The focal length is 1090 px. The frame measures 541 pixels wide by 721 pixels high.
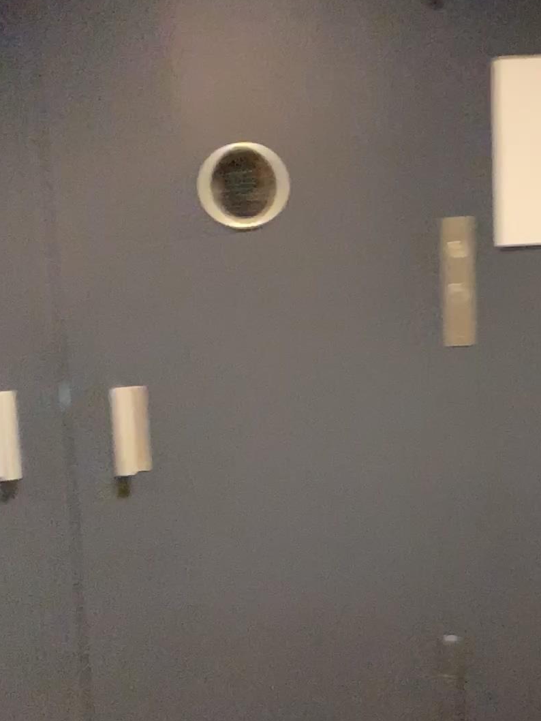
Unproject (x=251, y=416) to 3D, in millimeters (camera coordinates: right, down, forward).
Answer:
(-41, 124, 2429)

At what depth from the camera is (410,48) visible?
2.27 metres

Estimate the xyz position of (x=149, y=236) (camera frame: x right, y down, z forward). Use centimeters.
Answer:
(-26, -27, 236)

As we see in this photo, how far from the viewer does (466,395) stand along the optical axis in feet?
7.90

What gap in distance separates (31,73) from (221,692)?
143cm

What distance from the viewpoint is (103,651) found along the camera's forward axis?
249 centimetres

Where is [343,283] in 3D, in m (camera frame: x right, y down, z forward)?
(0.16, -0.17, 2.37)

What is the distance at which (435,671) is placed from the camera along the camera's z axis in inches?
98.2

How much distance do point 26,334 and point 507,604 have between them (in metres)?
1.24

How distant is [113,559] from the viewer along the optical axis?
8.05 ft

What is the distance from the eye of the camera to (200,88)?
7.55 feet

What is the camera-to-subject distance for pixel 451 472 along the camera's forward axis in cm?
243

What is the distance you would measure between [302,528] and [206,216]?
2.38 feet

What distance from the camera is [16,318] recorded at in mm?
2377

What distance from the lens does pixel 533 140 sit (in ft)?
7.59
